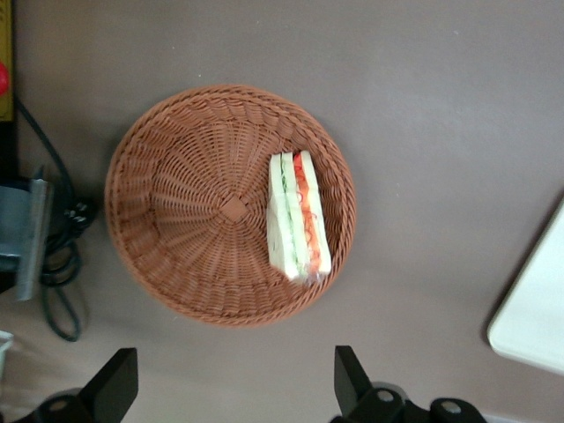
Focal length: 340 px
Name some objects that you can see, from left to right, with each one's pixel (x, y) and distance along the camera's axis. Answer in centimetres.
1. brown wicker basket: [186, 199], 42.9 cm
2. white tray: [528, 327], 48.4 cm

